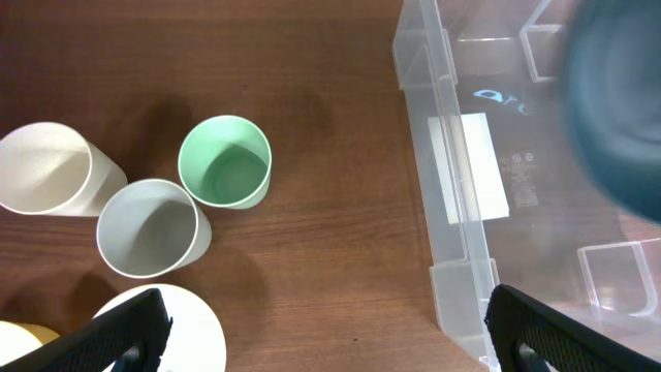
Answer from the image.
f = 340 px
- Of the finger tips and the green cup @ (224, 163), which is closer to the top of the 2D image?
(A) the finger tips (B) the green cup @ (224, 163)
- (B)
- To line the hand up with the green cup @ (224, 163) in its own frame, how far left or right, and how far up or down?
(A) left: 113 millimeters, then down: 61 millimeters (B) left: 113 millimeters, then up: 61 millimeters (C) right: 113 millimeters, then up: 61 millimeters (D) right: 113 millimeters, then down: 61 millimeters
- (A)
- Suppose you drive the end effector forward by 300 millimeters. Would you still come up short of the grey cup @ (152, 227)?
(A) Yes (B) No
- (B)
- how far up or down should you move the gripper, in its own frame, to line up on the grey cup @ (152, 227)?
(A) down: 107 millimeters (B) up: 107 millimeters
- (A)
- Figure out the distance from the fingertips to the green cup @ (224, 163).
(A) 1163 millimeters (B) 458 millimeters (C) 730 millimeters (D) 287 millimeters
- (D)
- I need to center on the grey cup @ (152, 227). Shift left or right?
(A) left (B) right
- (A)
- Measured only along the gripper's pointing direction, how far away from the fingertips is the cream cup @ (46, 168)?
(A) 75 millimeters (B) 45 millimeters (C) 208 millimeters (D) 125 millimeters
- (C)
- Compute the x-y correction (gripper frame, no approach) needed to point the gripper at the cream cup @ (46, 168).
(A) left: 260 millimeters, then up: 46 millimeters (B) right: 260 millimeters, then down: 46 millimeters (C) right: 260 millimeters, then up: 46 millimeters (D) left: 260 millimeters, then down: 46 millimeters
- (D)
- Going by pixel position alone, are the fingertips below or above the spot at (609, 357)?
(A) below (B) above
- (B)
